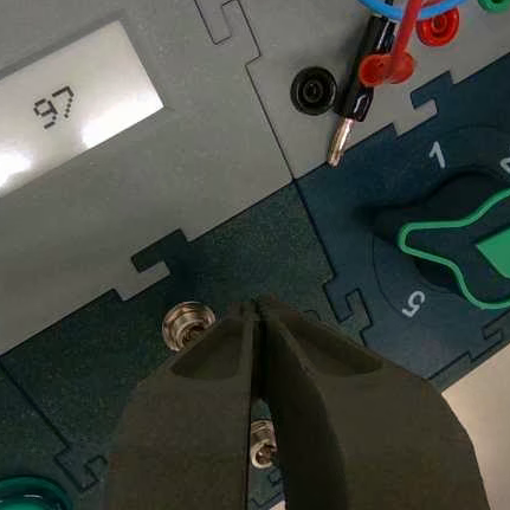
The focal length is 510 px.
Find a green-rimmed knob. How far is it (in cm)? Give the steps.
Location: (478, 234)
Endpoints: (441, 287), (495, 179)
Size in the image = √((495 − 441)² + (287 − 179)²) = 121 px
Actual size ≈ 3.9 cm
Distance = focal length × actual size / size in the image = 510 × 3.9 / 121 = 16.4 cm
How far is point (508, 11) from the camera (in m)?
0.165
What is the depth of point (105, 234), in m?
0.144
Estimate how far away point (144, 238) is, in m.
0.148
